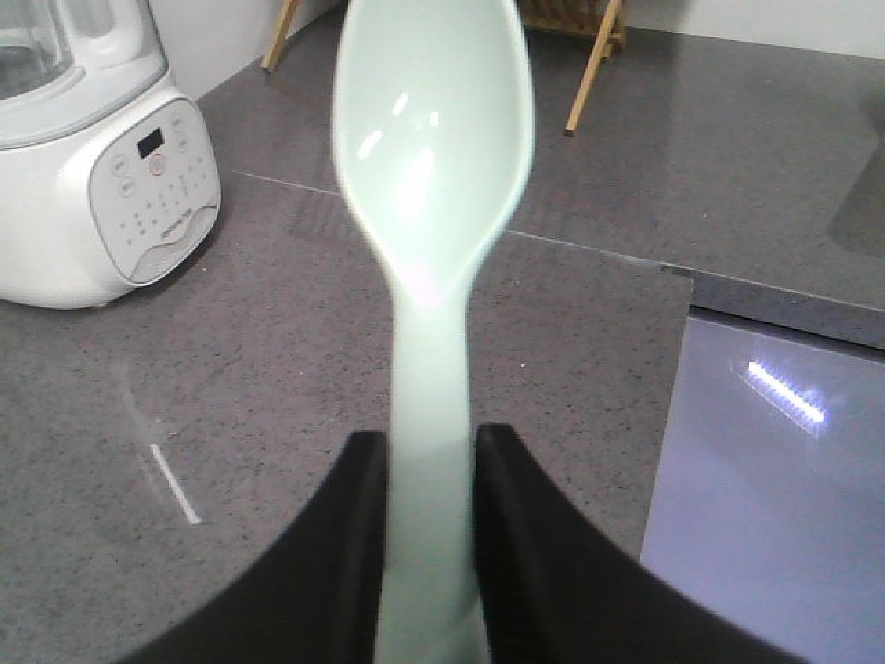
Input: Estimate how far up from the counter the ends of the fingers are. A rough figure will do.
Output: about 11 inches
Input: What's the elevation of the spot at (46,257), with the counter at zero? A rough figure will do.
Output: about 3 inches
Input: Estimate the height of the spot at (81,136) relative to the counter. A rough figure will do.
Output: about 6 inches
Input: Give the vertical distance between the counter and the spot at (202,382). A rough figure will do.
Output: about 0 inches
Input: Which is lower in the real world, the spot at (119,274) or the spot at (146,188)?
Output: the spot at (119,274)
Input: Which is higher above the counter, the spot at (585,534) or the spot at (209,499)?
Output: the spot at (585,534)
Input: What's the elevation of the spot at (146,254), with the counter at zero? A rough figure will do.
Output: about 2 inches
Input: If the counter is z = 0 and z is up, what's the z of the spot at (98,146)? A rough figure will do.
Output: about 6 inches
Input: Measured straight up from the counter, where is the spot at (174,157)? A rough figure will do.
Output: about 4 inches
